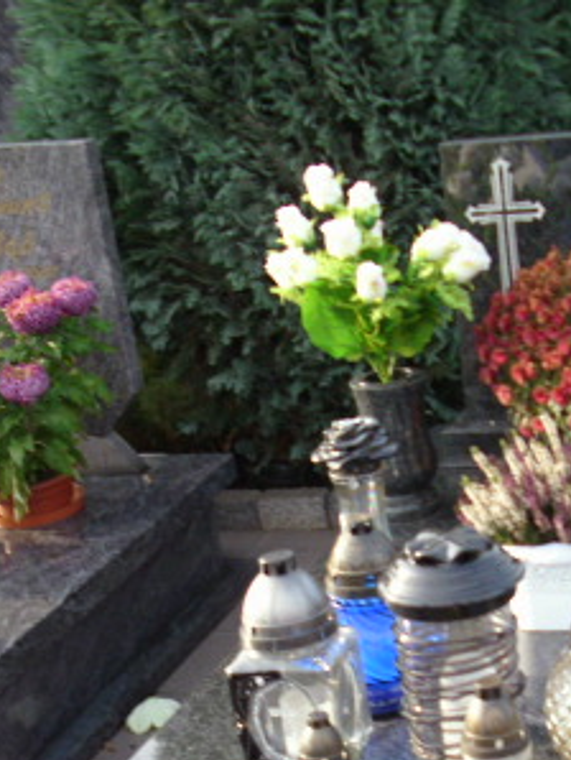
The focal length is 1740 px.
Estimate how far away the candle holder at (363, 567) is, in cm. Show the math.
Endpoints: (365, 416), (374, 718)
True size ≈ 39.4 cm
Size in pixels = √((374 − 365)² + (718 − 416)²) = 302 px
Distance from the camera = focal length × true size / size in pixels = 1740 × 39.4 / 302 = 227.0 cm
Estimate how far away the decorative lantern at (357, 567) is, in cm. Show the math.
Endpoints: (364, 415), (376, 718)
True size ≈ 39.6 cm
Size in pixels = √((376 − 364)² + (718 − 415)²) = 303 px
Distance from the camera = focal length × true size / size in pixels = 1740 × 39.6 / 303 = 227.4 cm
